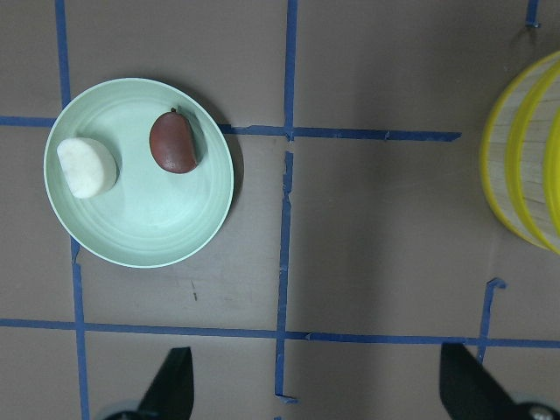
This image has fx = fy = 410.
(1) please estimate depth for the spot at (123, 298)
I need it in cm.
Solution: Approximately 48.1 cm.
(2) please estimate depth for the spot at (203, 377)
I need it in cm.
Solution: Approximately 49.9 cm.
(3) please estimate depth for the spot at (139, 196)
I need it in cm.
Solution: Approximately 45.2 cm.
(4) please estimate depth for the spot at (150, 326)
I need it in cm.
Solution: Approximately 48.6 cm.
